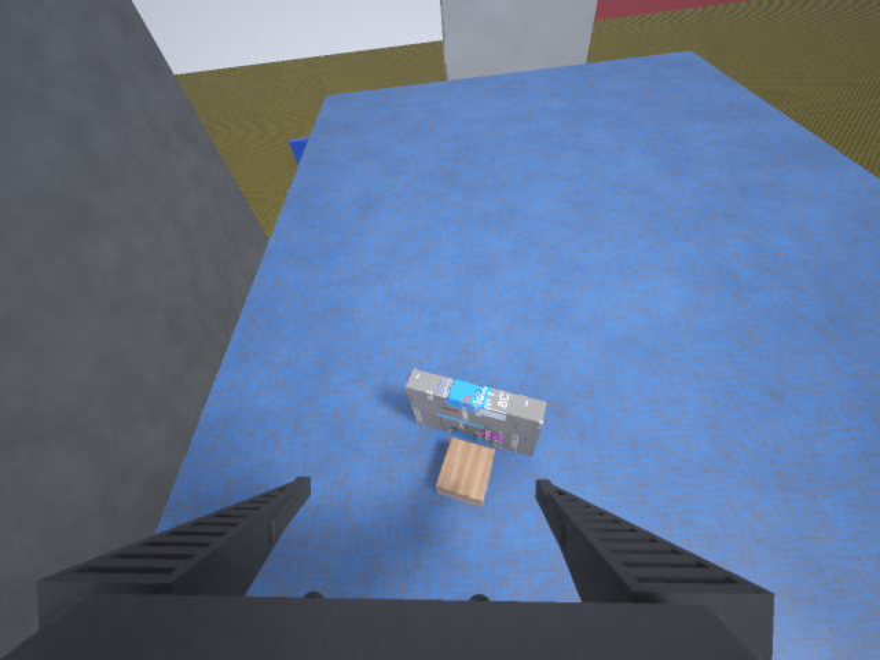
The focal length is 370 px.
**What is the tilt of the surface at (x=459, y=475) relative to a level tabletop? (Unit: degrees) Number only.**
0

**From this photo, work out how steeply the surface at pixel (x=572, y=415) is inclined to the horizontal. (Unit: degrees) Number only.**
0

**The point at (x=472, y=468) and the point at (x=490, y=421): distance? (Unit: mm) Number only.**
34

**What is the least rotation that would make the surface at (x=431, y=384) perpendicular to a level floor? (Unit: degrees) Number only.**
89

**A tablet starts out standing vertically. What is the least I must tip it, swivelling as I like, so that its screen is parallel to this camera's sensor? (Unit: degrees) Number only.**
52

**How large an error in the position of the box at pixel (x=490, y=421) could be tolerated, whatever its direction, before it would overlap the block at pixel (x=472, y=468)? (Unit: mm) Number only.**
9

